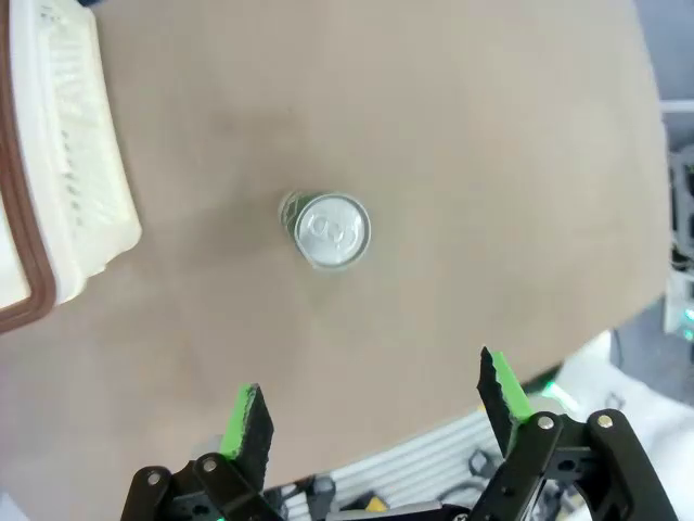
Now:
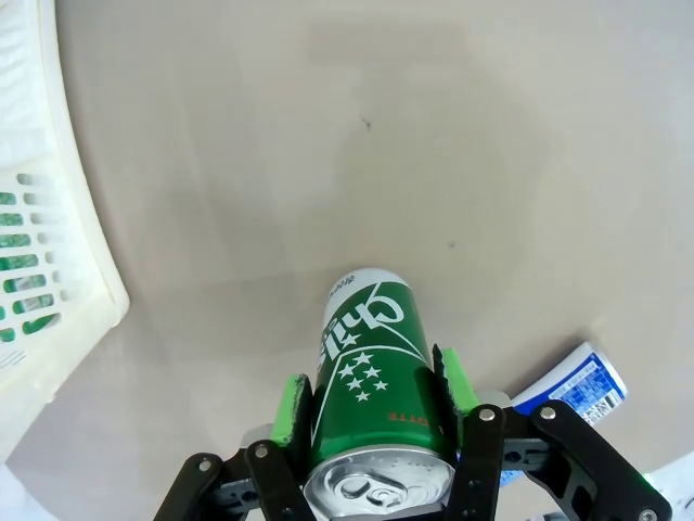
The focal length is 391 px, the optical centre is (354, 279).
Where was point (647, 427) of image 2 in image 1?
[524, 301]
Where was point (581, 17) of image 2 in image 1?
[397, 42]
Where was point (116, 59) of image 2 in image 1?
[142, 83]
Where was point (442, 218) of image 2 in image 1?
[335, 158]
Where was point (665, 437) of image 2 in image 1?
[546, 313]
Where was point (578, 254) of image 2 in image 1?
[419, 171]
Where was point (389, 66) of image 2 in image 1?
[297, 82]
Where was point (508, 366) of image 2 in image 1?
[395, 250]
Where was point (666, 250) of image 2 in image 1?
[480, 163]
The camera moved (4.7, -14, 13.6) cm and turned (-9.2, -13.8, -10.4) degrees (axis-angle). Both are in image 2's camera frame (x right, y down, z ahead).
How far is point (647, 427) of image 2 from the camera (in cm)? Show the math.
Same point in image 1: (524, 301)
Lens distortion: too large to triangulate
Depth ≈ 29.2 cm
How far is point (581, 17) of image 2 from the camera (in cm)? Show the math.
Same point in image 1: (397, 42)
Lens distortion: too large to triangulate
Depth ≈ 15.9 cm
